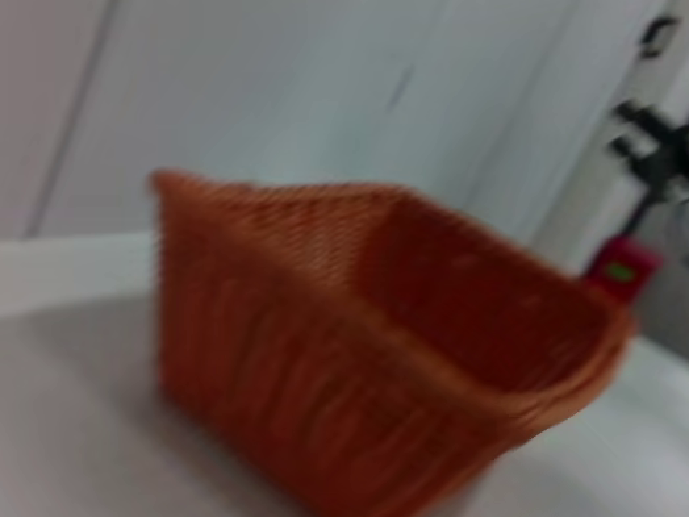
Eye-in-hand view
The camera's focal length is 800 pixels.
Query: Give me the depth of the point at 287,437. In cm, please.
Result: 34.9 centimeters.
Query: Along the viewing direction, how far away is the point at 546,69 (cm)?
Result: 111.7 centimeters.
Query: depth check: the point at 271,138 beyond the basket at 366,351?
Result: Yes.
Query: Depth of the point at 614,450 from the viewer (cm)?
Result: 59.8 centimeters.
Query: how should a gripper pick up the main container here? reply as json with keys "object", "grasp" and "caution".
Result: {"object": "basket", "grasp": "pinch one wall at the rim, with one finger inside and one outside", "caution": "grip gently so the woven sides don't bend, and keep it level when lifting"}
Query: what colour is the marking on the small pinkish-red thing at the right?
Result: green
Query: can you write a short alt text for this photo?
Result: a blurry, tilted view of an empty reddish-brown woven basket on a pale surface.
